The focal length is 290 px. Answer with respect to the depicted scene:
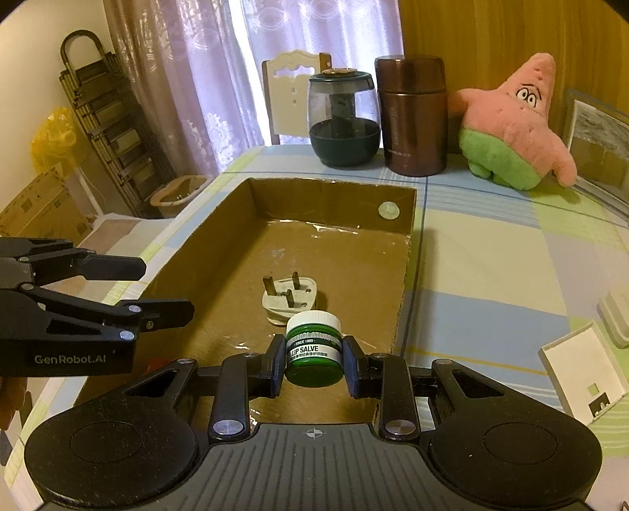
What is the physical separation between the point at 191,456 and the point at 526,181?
476mm

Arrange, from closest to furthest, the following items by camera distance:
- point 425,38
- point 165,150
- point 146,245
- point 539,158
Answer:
point 539,158 → point 425,38 → point 146,245 → point 165,150

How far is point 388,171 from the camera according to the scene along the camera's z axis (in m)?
0.451

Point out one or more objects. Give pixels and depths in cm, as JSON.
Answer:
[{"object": "lip salve jar", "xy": [313, 346], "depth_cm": 12.4}, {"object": "plug", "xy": [289, 301], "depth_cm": 25.0}, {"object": "cardboard box", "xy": [334, 197], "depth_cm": 33.6}]

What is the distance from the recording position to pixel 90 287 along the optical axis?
788mm

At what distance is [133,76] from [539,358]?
2304 mm

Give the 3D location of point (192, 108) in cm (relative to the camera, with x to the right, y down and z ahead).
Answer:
(-71.0, -96.6, 144.8)

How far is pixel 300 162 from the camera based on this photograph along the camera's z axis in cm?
51.1

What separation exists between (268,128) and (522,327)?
148.0 cm

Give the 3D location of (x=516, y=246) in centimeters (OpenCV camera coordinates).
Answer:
(24.2, -3.0, 28.8)

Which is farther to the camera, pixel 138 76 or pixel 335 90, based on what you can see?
pixel 138 76

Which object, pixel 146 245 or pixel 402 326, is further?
pixel 146 245

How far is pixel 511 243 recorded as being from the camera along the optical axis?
293 millimetres

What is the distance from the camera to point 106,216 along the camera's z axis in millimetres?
1206

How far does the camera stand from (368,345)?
0.782 feet

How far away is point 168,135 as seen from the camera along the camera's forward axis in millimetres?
1662

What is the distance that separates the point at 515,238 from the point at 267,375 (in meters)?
0.340

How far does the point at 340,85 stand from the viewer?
385mm
